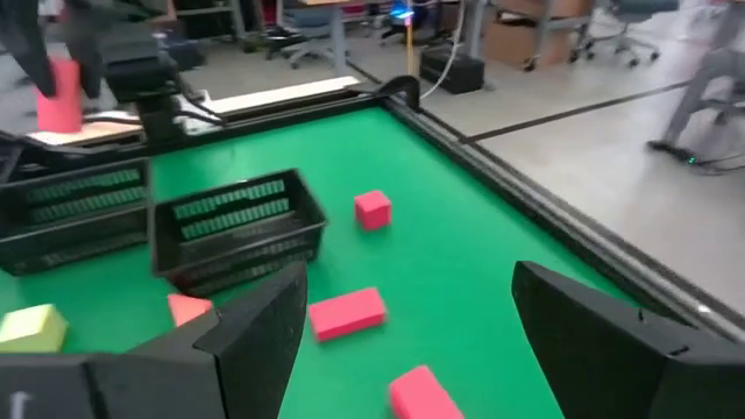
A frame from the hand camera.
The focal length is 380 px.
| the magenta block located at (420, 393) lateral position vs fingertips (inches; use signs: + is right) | +0.8 |
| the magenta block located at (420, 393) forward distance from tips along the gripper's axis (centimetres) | 8.8 |
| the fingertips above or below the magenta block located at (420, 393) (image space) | above |
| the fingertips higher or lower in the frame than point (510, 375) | higher |
